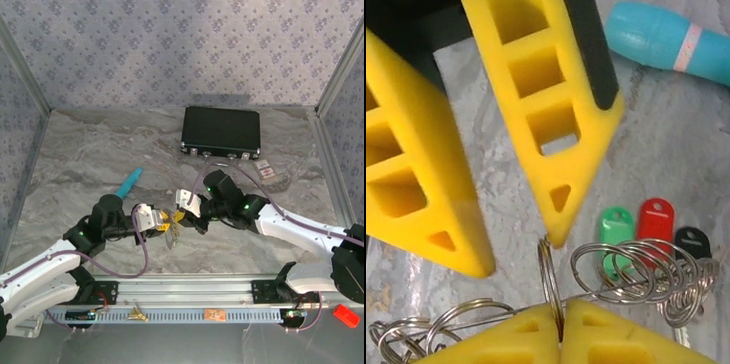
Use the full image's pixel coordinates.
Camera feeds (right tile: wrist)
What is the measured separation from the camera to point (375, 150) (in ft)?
0.312

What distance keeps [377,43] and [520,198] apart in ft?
0.649

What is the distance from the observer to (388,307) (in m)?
0.249

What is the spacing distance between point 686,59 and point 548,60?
0.812 feet

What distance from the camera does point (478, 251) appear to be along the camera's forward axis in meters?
0.100

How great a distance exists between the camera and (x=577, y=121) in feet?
0.289

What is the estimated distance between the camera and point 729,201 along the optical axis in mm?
272

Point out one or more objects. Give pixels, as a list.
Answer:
- keyring (548, 269)

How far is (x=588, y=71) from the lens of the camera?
0.281ft

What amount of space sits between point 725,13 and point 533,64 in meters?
0.345

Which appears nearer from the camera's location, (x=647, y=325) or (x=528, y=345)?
(x=528, y=345)

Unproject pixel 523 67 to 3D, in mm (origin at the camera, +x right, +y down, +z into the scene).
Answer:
(-5, -24, 86)

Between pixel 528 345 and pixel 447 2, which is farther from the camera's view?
pixel 447 2

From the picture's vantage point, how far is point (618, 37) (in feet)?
1.029

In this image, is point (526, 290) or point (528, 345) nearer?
point (528, 345)

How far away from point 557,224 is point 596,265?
0.554 ft

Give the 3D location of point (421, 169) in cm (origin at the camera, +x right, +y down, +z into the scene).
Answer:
(-2.7, -0.3, 8.9)

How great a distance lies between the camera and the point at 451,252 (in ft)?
0.314
